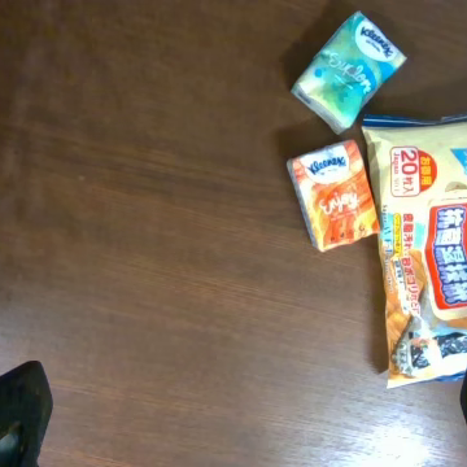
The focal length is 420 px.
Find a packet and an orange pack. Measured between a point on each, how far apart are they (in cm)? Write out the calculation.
Packet: pixel (357, 60), depth ≈ 30.7 cm
Orange pack: pixel (328, 175), depth ≈ 31.1 cm
Difference across the image ≈ 8.7 cm
Depth difference = 31.1 - 30.7 = 0.4 cm
Total distance = √(difference across the image² + depth difference²) = √(8.7² + 0.4²) = 8.7 cm
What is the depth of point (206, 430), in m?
0.350
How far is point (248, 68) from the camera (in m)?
0.331
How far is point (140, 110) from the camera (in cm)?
32.4
